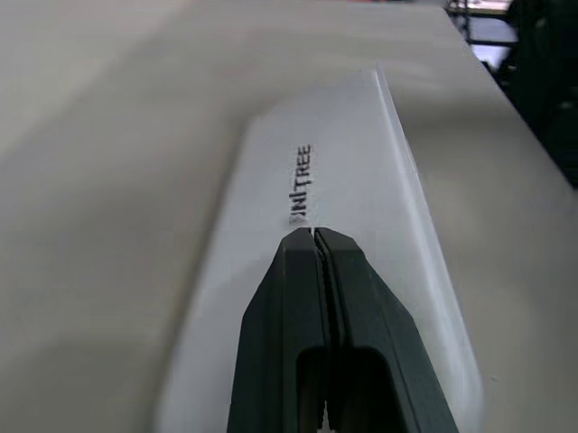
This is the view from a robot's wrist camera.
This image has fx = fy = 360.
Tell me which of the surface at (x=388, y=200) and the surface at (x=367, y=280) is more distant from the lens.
The surface at (x=388, y=200)

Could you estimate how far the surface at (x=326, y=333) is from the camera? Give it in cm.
6.3 centimeters

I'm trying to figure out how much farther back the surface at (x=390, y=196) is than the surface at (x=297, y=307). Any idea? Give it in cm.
5.7 centimeters

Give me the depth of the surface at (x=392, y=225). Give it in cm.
11.1 centimeters

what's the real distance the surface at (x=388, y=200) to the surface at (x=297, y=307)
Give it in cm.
6.8 centimeters

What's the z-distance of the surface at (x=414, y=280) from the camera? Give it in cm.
9.5 centimeters

